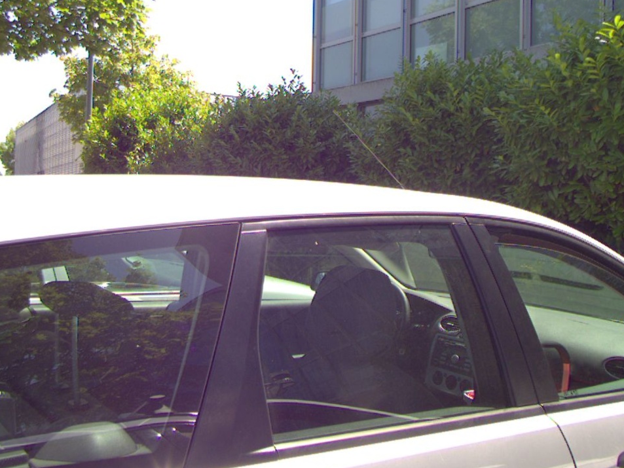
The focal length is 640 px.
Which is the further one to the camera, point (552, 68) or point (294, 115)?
point (294, 115)

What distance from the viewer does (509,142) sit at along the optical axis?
607cm

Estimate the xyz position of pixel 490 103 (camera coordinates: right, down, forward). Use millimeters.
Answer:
(1879, -1357, 7188)

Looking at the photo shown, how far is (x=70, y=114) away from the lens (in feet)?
62.5

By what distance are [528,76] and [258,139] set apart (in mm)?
3805

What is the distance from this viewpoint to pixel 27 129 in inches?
2425

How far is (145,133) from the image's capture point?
447 inches

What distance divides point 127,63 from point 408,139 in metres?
13.2

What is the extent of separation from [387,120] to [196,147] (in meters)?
3.24

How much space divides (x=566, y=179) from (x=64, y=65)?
16.0m

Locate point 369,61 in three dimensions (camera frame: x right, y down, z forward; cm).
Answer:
(111, -331, 1299)

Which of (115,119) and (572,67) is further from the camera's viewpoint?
(115,119)

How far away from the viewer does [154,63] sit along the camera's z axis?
1945 centimetres

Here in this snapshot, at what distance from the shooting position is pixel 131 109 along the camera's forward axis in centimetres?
1270

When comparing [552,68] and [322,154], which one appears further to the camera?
[322,154]

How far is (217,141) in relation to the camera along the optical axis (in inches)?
377

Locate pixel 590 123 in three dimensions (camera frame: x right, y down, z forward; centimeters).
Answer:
(216, -84, 538)

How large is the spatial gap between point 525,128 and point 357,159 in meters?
2.63

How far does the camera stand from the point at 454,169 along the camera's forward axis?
7208 mm

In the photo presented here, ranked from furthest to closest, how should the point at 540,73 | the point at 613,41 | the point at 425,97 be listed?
1. the point at 425,97
2. the point at 540,73
3. the point at 613,41

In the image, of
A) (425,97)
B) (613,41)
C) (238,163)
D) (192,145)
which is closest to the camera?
(613,41)

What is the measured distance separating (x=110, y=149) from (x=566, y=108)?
9.04 meters

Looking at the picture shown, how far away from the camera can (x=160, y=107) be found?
41.7 feet
